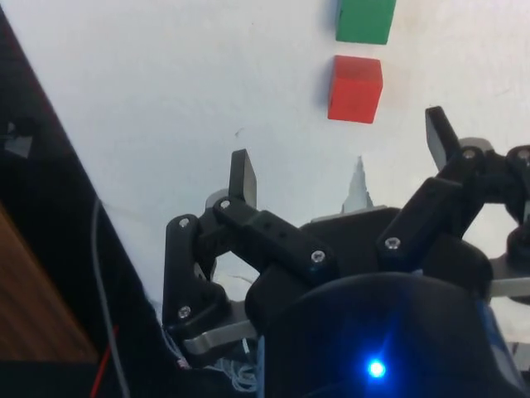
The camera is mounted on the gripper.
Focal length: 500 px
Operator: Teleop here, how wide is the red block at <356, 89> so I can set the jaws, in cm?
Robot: 5.1 centimeters.
